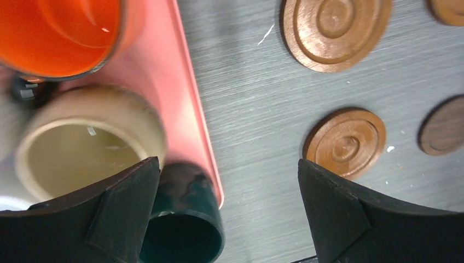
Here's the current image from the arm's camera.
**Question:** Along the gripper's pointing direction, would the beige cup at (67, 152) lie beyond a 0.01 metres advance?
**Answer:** yes

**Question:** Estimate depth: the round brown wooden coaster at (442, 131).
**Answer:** That's 0.320 metres.

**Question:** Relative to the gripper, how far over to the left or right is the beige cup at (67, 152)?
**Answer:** 0.128 metres left to line up with the beige cup at (67, 152).

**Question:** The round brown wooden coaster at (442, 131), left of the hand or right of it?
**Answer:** Right.

